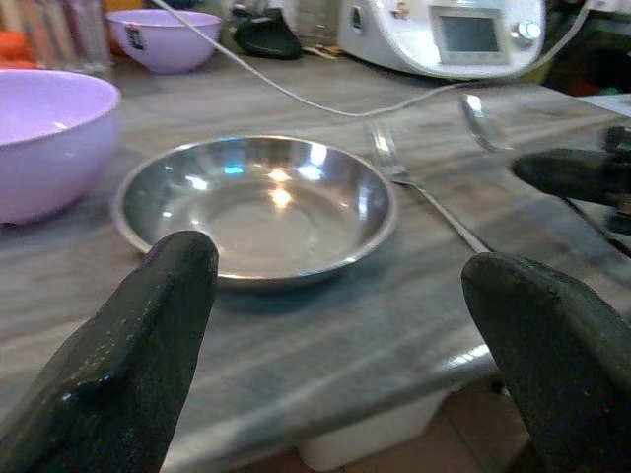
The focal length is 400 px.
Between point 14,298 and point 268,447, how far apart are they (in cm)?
15.2

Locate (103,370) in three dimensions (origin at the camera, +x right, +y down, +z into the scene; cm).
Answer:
(-3.0, 1.9, 5.5)

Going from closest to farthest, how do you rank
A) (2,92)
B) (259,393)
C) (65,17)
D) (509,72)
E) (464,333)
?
(259,393) < (464,333) < (2,92) < (65,17) < (509,72)

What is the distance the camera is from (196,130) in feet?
1.27

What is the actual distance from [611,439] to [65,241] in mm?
268

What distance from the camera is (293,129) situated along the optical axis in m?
0.40

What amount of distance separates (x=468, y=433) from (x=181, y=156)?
901 millimetres

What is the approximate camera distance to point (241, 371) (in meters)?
0.18

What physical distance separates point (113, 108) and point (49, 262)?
0.315ft

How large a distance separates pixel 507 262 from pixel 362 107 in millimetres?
416

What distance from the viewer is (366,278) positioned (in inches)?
9.07

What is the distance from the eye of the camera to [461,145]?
39.7 cm

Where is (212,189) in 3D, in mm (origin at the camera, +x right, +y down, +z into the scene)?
(-72, -31, 271)

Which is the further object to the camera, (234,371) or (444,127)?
(444,127)

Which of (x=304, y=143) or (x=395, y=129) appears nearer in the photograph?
(x=304, y=143)

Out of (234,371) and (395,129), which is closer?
(234,371)

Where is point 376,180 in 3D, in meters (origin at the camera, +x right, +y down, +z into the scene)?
(0.037, -0.036, 0.261)

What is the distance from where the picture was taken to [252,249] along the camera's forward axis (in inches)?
9.33

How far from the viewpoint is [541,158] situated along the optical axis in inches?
10.38

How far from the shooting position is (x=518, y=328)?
3.17 inches

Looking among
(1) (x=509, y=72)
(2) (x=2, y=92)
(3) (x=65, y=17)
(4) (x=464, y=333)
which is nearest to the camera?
(4) (x=464, y=333)

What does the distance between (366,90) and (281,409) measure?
470mm

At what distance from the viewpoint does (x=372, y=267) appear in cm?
23.8
